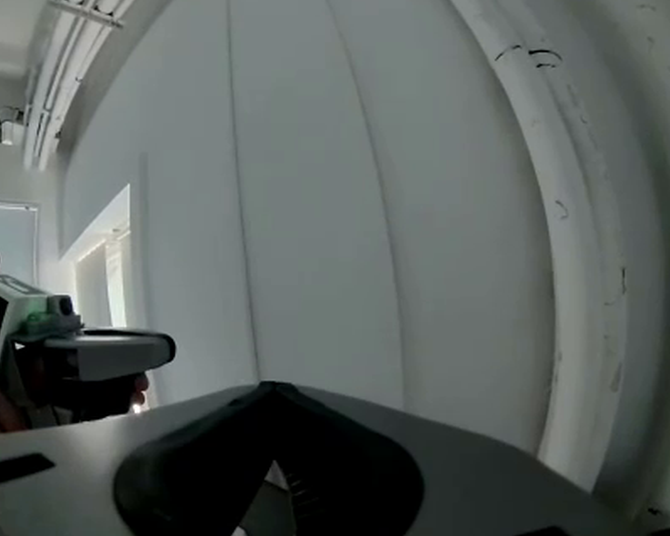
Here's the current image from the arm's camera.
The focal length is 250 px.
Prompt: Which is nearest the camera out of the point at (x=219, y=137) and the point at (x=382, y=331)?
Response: the point at (x=382, y=331)

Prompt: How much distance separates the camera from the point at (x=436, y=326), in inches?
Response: roughly 14.4 inches

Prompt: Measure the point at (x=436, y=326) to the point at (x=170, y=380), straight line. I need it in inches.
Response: roughly 30.3 inches

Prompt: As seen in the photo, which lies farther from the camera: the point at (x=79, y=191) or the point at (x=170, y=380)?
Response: the point at (x=79, y=191)

